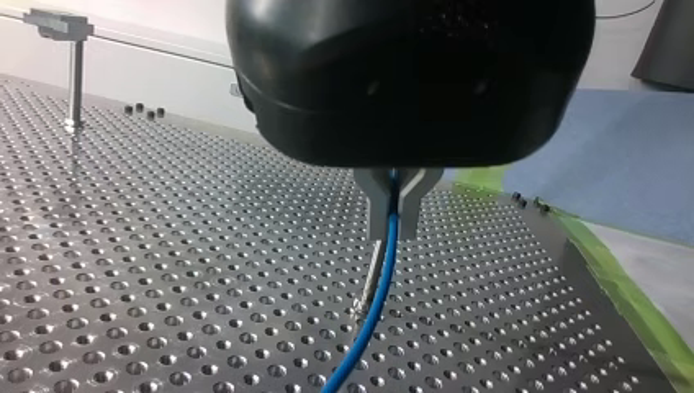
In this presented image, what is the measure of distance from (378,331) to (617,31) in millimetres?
1209

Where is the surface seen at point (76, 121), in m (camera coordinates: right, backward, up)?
(-0.300, -0.542, 0.098)

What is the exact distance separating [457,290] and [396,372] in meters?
0.121

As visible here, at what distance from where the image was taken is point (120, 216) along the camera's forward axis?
361 millimetres

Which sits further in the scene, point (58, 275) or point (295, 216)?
point (295, 216)

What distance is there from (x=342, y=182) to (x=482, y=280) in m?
0.223

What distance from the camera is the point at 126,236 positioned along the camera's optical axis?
335 millimetres

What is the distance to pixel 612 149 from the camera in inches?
37.15

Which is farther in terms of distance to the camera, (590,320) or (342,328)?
(590,320)

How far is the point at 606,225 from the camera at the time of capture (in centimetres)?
67.9

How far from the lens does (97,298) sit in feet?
0.870

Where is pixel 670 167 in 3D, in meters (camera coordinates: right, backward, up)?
(0.573, -0.900, 0.080)

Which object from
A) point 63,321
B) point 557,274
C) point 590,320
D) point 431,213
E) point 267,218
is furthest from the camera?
point 431,213

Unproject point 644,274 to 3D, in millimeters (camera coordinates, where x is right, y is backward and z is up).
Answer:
(293, -502, -63)

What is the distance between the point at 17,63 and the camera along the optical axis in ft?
3.743

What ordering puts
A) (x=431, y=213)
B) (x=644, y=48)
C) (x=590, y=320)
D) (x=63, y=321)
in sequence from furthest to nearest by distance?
(x=644, y=48) > (x=431, y=213) > (x=590, y=320) > (x=63, y=321)

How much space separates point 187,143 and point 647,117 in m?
0.902

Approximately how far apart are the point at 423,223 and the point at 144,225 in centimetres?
25.7

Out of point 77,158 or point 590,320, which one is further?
point 77,158

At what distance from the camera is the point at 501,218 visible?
1.866 ft

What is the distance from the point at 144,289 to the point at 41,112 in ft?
1.299

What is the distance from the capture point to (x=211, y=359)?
0.787ft

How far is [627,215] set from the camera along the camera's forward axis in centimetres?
82.4
